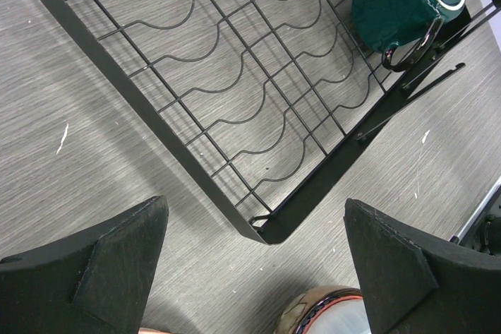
Q1. Need the left-right offset of the mug wrt the fingertips.
[a] 15 cm right
[b] 15 cm left
A1. a

Q2. How far off is the dish rack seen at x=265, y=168 from the hand's fingertips?
[a] 8 cm
[b] 15 cm
[c] 29 cm
A2. b

Q3. Along the approach vector, what's the offset from the TCP to the mug?
[a] 44 cm
[b] 13 cm
[c] 7 cm
[d] 24 cm
A3. d

